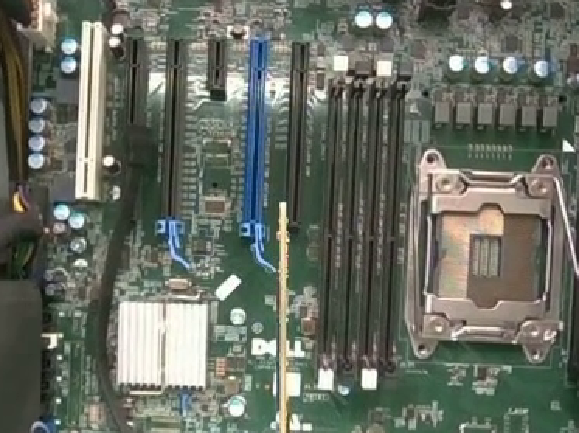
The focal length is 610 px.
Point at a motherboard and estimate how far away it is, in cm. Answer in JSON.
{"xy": [458, 123], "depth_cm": 29.8}
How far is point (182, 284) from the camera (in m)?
0.309
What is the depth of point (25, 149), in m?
0.308
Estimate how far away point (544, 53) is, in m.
0.300
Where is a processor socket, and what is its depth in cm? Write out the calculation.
Pixel: (489, 239)
Endpoints: (482, 341), (490, 171)
Size in pixels = √((490 − 482)² + (341 − 171)²) = 170 px
True size ≈ 8.4 cm
Distance from the camera = focal length × true size / size in pixels = 610 × 8.4 / 170 = 30.1 cm
